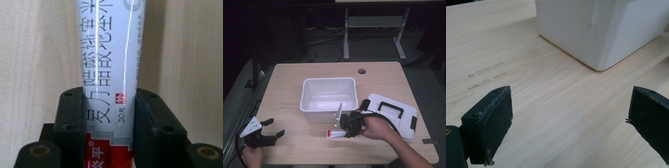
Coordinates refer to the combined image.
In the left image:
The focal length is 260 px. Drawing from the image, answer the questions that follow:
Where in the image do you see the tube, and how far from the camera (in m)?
(110, 35), 0.086 m

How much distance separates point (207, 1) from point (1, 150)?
0.503 ft

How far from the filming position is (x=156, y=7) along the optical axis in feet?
0.526

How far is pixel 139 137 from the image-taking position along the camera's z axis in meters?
0.089

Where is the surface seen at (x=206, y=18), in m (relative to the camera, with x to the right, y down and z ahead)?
(0.055, -0.038, 0.163)

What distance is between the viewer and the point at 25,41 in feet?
0.507

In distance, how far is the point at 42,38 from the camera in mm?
155

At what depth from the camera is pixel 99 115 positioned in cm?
9.0

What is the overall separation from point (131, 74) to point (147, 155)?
27 millimetres

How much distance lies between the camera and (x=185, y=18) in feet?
0.530

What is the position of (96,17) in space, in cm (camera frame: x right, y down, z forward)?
(-0.5, -2.1, 8.5)

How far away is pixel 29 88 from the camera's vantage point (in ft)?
0.510

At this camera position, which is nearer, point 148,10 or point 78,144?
point 78,144

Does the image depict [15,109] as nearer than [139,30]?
No

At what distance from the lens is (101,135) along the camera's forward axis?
3.55 inches

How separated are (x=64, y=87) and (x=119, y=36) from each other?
79mm

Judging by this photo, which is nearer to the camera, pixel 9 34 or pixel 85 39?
pixel 85 39

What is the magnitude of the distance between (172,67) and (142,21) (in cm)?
7.8
